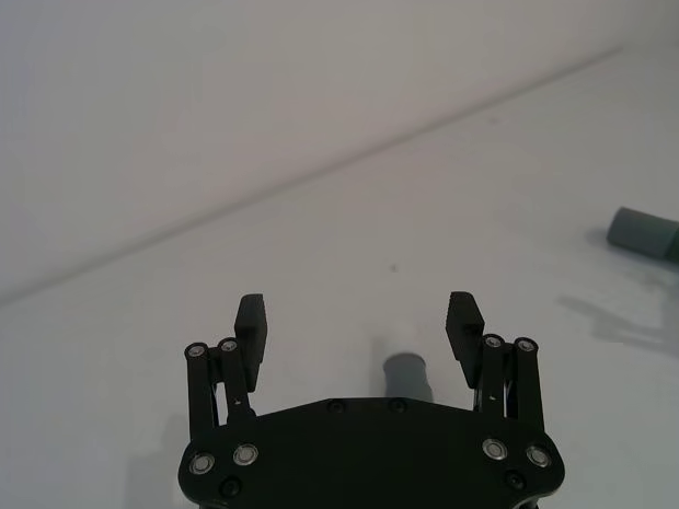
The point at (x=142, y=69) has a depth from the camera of thirty-three centimetres.
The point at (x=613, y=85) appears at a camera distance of fifty-eight centimetres.
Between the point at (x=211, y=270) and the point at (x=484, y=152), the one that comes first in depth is the point at (x=211, y=270).
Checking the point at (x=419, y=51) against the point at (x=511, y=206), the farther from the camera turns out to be the point at (x=419, y=51).
